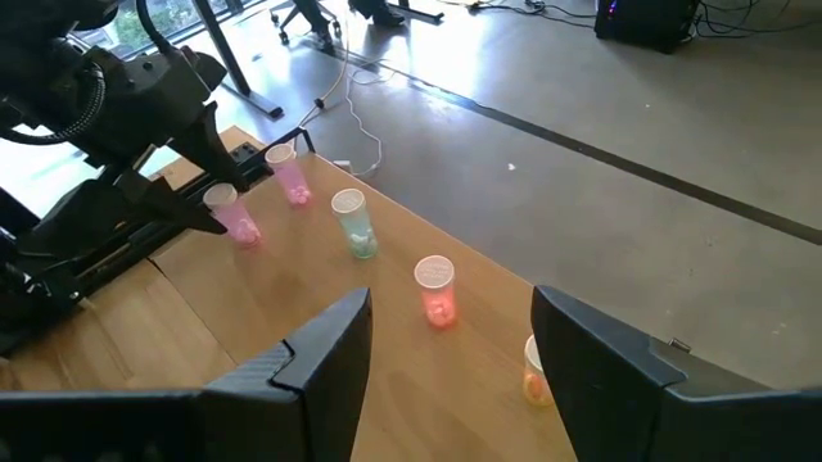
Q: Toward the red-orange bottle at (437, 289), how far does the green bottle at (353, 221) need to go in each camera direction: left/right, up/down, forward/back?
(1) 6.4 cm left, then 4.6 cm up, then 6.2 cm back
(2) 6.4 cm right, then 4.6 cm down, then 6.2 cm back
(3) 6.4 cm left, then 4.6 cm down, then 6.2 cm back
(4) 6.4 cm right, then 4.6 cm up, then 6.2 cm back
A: 2
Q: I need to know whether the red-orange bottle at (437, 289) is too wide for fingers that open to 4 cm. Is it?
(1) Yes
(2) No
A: 2
